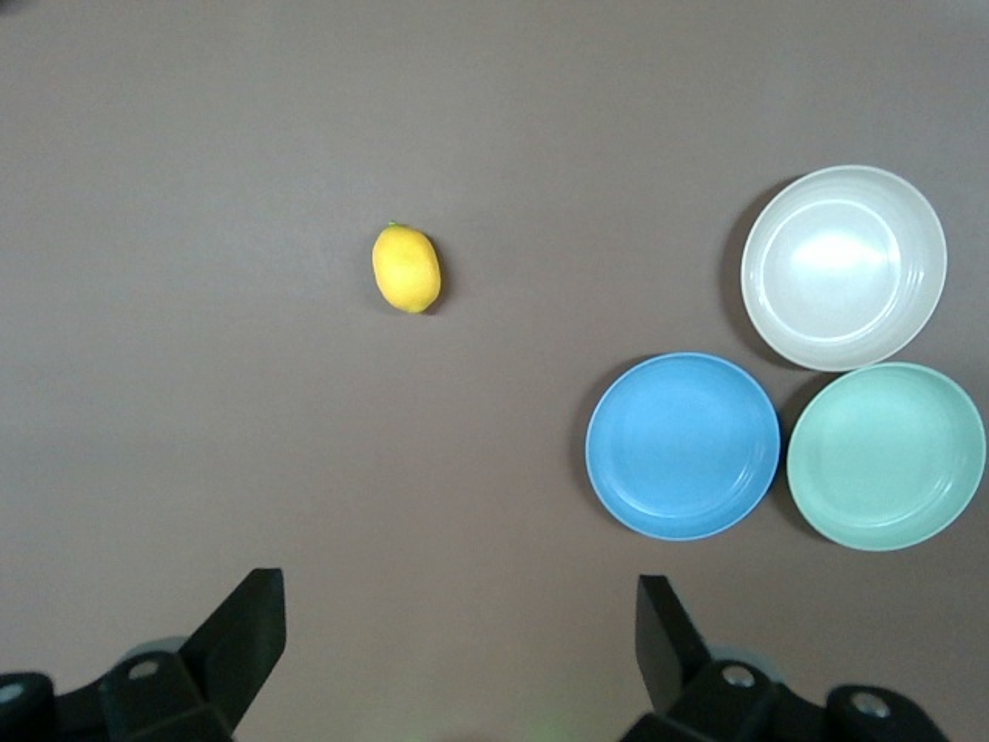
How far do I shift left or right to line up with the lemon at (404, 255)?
8.0 cm left
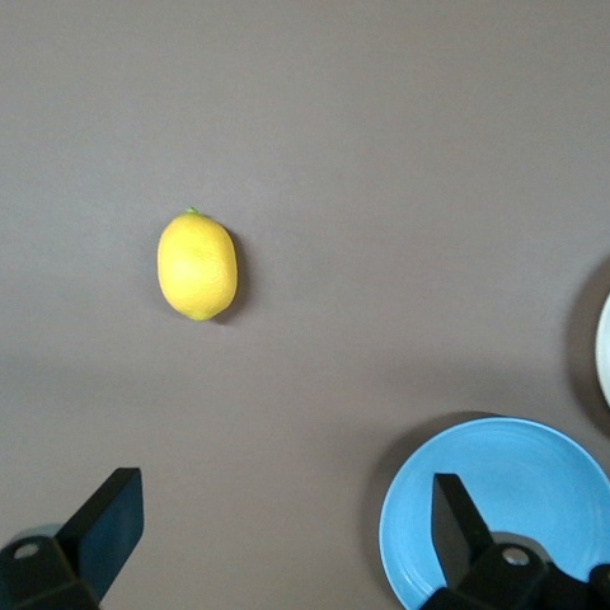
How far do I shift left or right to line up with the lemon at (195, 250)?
8.4 cm left
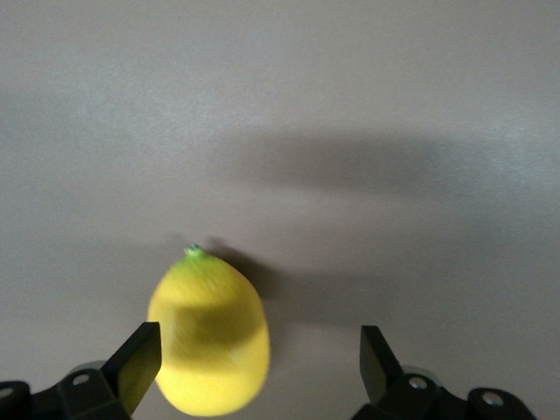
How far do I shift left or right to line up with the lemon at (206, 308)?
2.6 cm left
